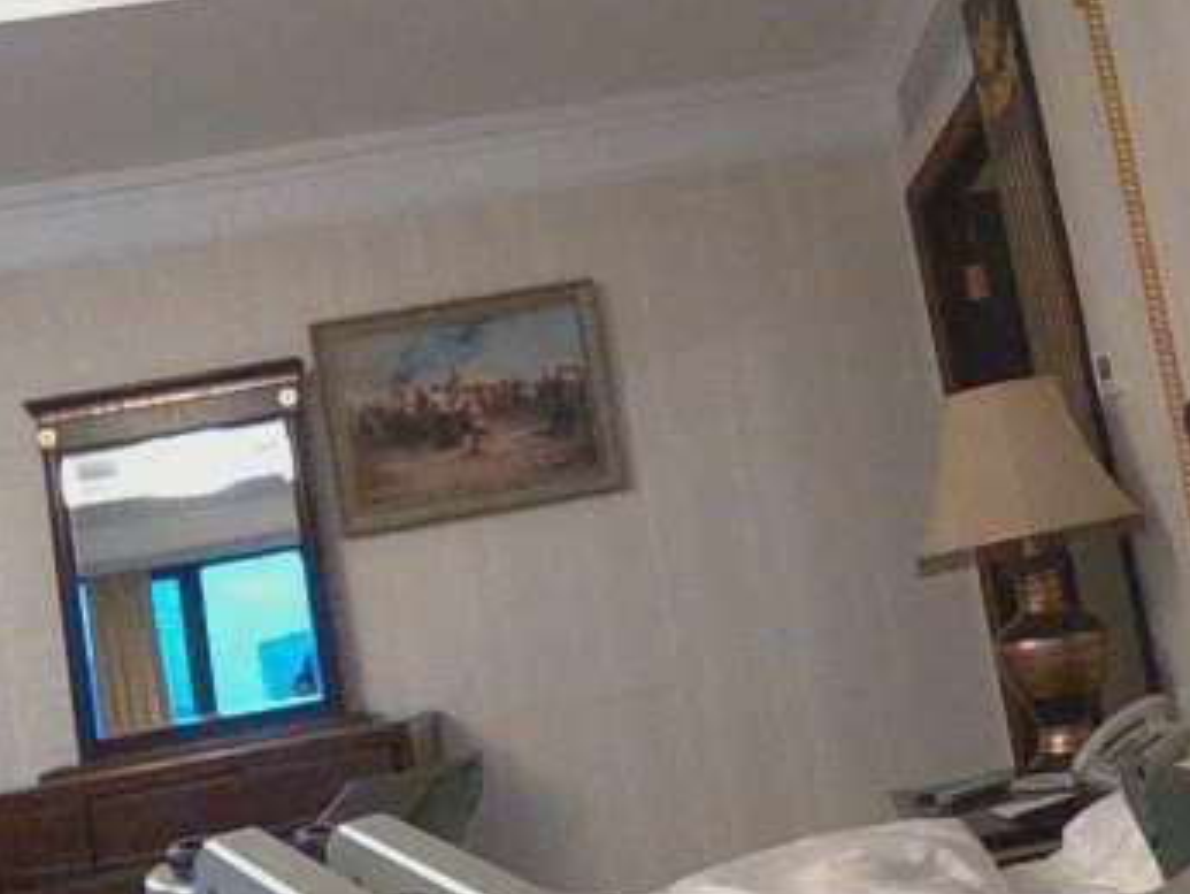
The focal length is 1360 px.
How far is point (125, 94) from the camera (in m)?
3.274
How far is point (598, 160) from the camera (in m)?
3.856
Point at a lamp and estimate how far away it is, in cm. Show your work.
Pixel: (1022, 478)
Edge pixels: (1007, 686), (1051, 379)
Span in pixels = √((1051 - 1007)² + (686 - 379)²) = 310 px
Real span ≈ 58.0 cm
Depth = focal length · real span / span in pixels = 1360 · 58.0 / 310 = 254.5 cm
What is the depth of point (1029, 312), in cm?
295.3
